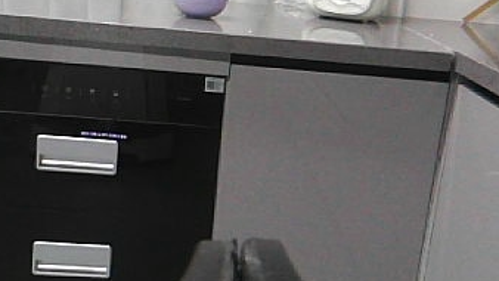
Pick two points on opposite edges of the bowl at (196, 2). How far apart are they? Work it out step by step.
Physical size ~ 11.4 cm
Endpoints: (174, 2), (226, 2)
Size in pixels = 226 - 174 = 52 px
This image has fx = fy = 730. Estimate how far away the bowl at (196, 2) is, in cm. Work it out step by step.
Distance = focal length * physical size / size in pixels = 730 * 11.4 / 52 = 160.0 cm
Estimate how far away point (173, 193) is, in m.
1.56
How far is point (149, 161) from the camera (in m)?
1.54
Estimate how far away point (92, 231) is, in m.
1.57
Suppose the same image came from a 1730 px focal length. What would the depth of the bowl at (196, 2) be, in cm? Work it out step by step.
Distance = focal length * physical size / size in pixels = 1730 * 11.4 / 52 = 379.3 cm
